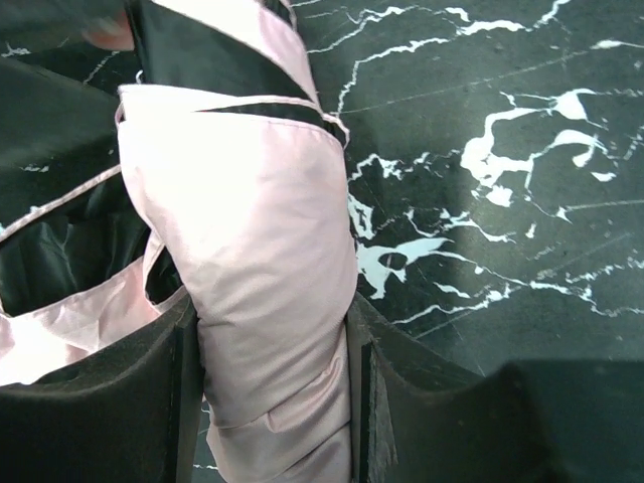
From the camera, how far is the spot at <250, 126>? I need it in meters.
0.107m
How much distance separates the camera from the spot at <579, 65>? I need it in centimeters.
13.9cm
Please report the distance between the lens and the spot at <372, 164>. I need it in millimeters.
155mm
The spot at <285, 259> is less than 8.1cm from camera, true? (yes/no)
no
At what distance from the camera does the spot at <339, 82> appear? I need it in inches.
6.0in
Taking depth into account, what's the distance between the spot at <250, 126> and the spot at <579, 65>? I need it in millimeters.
105mm
